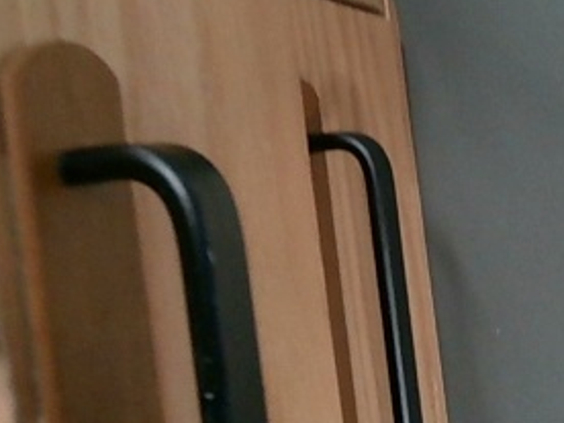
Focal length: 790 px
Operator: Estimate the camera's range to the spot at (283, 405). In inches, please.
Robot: About 9.2 in from the camera.
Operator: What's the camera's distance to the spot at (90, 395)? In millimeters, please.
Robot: Depth: 155 mm.
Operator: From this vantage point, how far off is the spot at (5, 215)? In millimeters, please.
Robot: I'd estimate 145 mm.
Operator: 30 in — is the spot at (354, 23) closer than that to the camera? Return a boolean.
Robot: true
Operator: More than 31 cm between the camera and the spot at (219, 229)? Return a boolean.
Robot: false
